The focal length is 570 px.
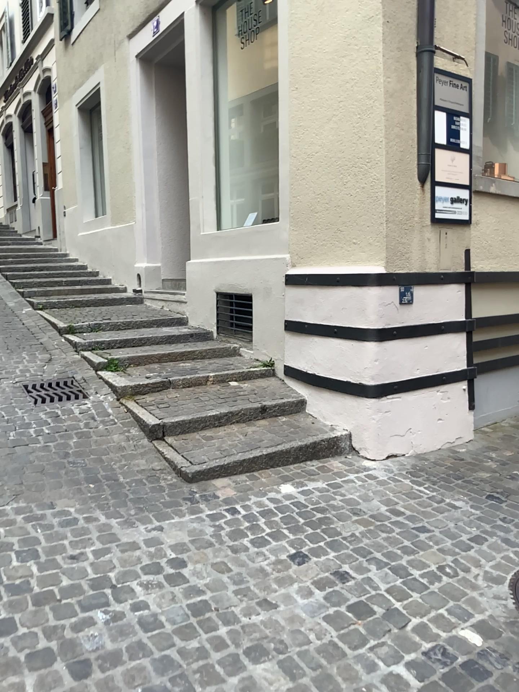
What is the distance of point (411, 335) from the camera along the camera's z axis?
382 centimetres

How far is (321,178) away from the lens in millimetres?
4090

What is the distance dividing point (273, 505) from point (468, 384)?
2.05m

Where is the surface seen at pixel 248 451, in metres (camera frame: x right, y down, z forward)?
(-0.06, 0.69, 3.50)

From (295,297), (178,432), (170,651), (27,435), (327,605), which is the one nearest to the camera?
(170,651)

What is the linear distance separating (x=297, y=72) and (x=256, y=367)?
2.27 meters

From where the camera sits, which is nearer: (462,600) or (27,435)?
(462,600)

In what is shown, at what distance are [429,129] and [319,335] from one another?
1556mm

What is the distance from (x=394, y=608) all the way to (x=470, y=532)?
78 cm

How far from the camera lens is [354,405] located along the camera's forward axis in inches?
148

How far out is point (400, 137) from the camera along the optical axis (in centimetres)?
364

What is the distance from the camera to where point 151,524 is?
267cm

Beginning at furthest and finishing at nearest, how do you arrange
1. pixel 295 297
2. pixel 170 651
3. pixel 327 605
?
pixel 295 297 → pixel 327 605 → pixel 170 651

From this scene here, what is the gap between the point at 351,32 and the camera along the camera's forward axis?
3.69 meters

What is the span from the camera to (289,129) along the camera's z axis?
4387 millimetres

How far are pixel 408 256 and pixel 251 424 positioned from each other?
1.51 meters

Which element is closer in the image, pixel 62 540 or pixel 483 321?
pixel 62 540

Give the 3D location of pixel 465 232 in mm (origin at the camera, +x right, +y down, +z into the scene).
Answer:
(1489, -764, 4137)

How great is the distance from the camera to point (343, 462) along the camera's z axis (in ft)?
11.7

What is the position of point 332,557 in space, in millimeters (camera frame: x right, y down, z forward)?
(328, 968, 2543)

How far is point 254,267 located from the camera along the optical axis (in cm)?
488

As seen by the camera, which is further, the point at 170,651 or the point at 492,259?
the point at 492,259

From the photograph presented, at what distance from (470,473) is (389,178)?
74.9 inches
